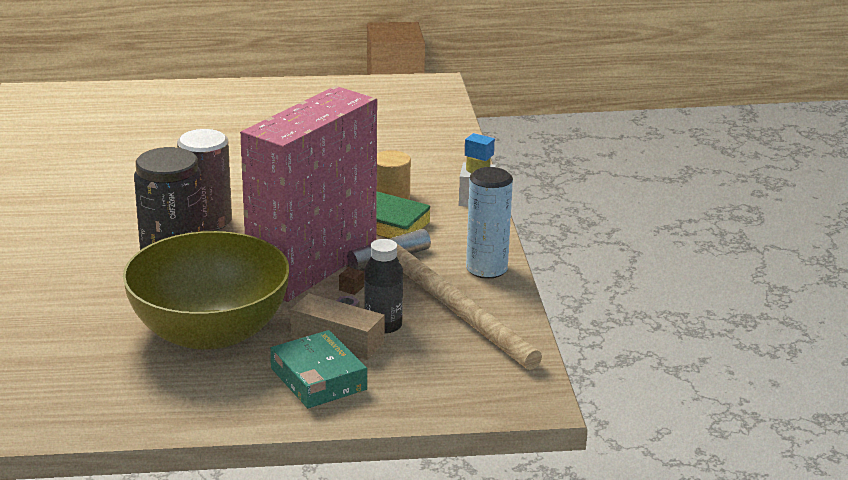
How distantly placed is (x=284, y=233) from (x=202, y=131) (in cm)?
25.9

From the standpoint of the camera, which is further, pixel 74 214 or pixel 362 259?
pixel 74 214

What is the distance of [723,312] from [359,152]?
6.536 ft

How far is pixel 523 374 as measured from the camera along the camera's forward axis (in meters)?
1.635

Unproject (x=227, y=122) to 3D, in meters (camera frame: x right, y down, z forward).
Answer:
(-0.301, -0.180, 2.221)

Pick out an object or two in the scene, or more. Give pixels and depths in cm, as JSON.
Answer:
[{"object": "hammer", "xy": [451, 296], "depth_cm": 173.7}, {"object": "jar", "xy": [167, 194], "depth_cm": 177.1}]

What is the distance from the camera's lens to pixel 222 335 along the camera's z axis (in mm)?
1610

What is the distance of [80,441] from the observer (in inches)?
59.38

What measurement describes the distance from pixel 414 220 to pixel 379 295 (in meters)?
0.243

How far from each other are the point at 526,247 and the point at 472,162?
1896 millimetres

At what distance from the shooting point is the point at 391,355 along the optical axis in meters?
1.663

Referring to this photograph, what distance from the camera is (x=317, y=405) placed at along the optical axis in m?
1.572

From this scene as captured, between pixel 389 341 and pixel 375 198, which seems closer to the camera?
pixel 389 341

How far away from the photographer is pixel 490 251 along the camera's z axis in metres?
1.798

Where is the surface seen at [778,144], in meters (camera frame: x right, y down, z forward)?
(1.089, -0.294, 4.462)

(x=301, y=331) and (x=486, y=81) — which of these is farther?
(x=486, y=81)

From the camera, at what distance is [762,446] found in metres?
3.104

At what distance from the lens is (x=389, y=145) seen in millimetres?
2161
